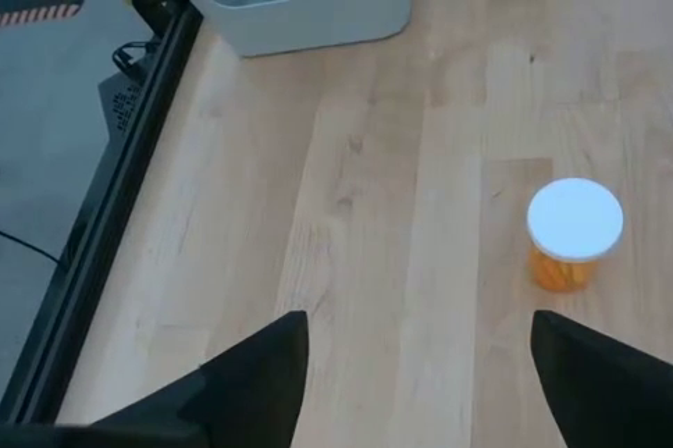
Measured at the fingertips, my distance to the white cap located at <573, 238> is 14.0 cm.
